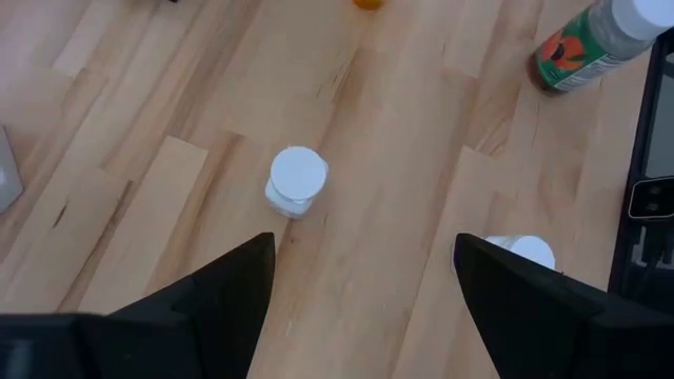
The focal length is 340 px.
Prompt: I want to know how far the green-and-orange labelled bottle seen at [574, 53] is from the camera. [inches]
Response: About 12.8 in.

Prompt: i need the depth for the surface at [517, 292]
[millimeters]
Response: About 77 mm.

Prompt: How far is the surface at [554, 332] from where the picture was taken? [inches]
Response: About 2.6 in.

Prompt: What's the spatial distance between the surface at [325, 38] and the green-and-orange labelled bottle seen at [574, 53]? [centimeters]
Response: About 24.4 cm.

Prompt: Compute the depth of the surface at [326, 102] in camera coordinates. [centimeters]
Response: About 34.3 cm.

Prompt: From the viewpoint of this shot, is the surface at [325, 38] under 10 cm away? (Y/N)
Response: N.

